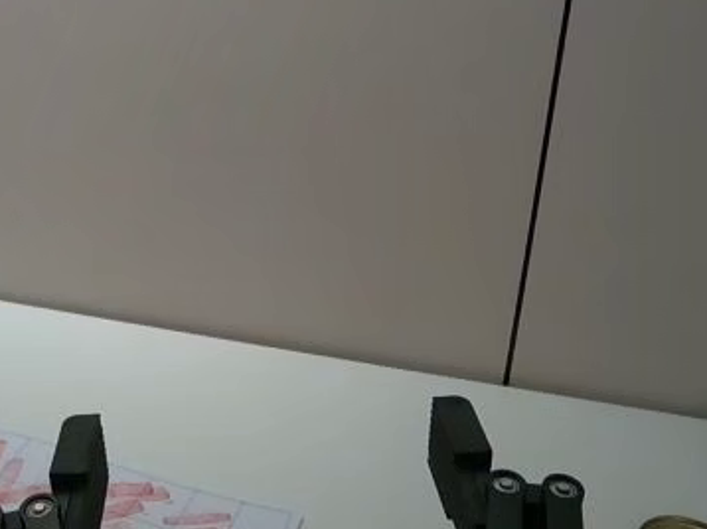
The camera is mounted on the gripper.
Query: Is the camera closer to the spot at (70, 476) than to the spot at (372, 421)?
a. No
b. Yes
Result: b
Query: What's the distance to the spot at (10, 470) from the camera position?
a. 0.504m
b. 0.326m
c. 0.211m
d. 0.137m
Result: a
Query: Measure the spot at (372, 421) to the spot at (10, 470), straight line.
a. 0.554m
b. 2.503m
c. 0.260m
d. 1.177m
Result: c
